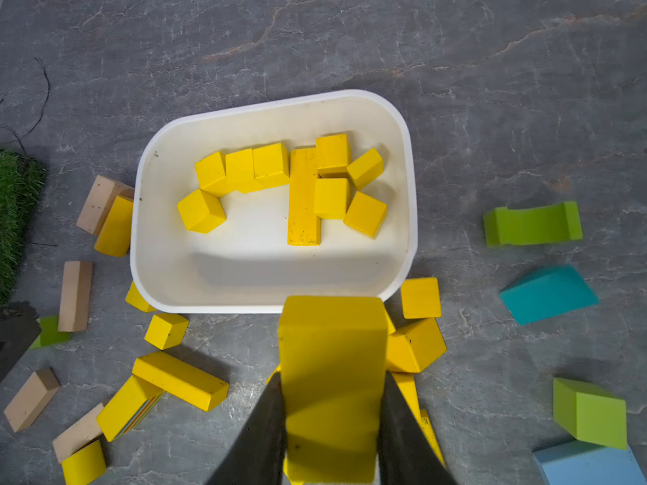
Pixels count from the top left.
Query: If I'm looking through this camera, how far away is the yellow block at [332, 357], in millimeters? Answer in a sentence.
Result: The yellow block at [332, 357] lies at roughly 73 mm from the camera.
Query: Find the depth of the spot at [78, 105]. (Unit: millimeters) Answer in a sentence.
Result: The distance from the camera to the spot at [78, 105] is 372 mm.
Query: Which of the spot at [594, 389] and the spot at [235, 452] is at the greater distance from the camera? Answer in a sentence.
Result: Between the spot at [235, 452] and the spot at [594, 389], the one that lies farther from the camera is the spot at [594, 389].
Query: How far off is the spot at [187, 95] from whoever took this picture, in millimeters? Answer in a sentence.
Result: From the look of it, the spot at [187, 95] is 335 mm from the camera.
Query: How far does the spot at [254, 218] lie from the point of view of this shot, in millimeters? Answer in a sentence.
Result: From the lens, the spot at [254, 218] is about 293 mm away.
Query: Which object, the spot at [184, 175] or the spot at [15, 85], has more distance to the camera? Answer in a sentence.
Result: Of the pair the spot at [184, 175] and the spot at [15, 85], the one farther out is the spot at [15, 85].
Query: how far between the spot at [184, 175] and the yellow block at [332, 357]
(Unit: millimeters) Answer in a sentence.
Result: The yellow block at [332, 357] lies at a distance from the spot at [184, 175] of about 280 mm.
